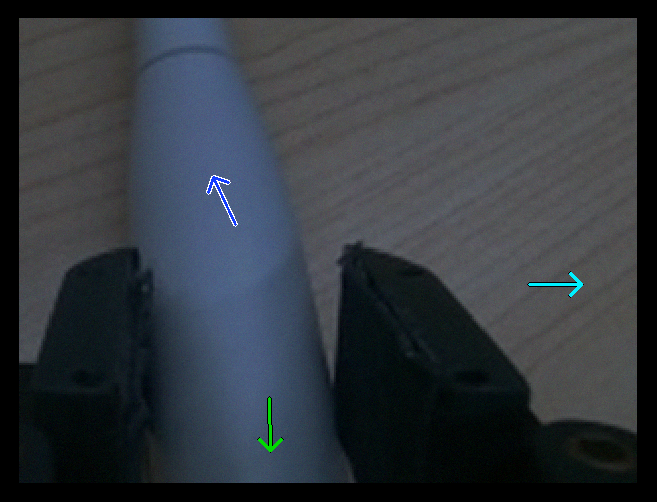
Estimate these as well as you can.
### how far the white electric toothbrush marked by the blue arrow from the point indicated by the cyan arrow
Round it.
My estimate is 3 in.

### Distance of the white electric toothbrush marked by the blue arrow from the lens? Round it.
Approximately 4 in.

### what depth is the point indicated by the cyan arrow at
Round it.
Its depth is about 6 in.

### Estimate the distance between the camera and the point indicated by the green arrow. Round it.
I'd estimate 3 in.

